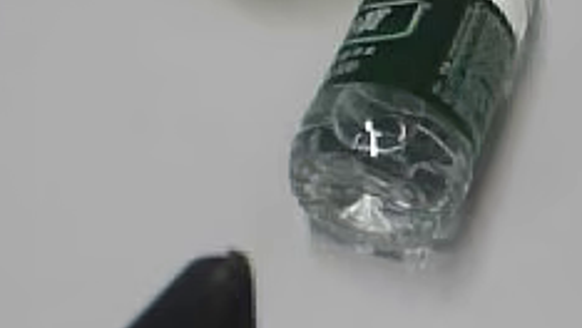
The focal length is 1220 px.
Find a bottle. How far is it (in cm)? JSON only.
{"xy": [419, 83], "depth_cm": 39.0}
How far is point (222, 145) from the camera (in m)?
0.45
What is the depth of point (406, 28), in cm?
40.5
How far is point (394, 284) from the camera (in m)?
0.41
